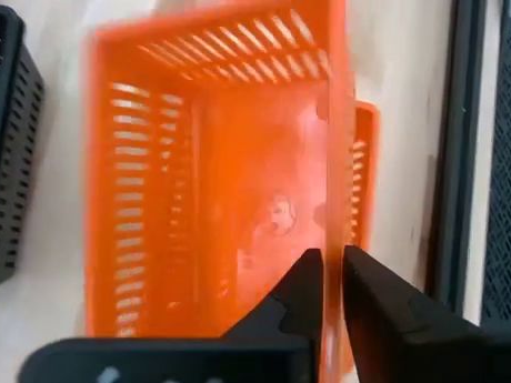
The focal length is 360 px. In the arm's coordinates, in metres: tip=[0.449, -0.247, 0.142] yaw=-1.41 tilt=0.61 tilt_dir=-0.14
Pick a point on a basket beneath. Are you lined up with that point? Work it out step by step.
Basket beneath: pixel (363, 167)
Spot straight below the gripper: (264, 272)
Error right in the image ≈ 0.055 m
Error up in the image ≈ 0.064 m
Image right, in the arm's axes = (cos(yaw), sin(yaw)) = (cos(-1.41), sin(-1.41)) = (0.160, -0.987)
Image up, in the arm's axes = (-sin(yaw), cos(yaw)) = (0.987, 0.160)
Move = error right · image right + error up · image up = 0.055 · (0.160, -0.987) + 0.064 · (0.987, 0.160) = (0.072, -0.044) m
Goal = tip + move = (0.449, -0.247) + (0.072, -0.044) = (0.521, -0.291) m
Distance to move = √(0.072² + (-0.044)²) = 0.084 m
Lined up (within 0.02 m)? 0.084 ≥ 0.02, so no
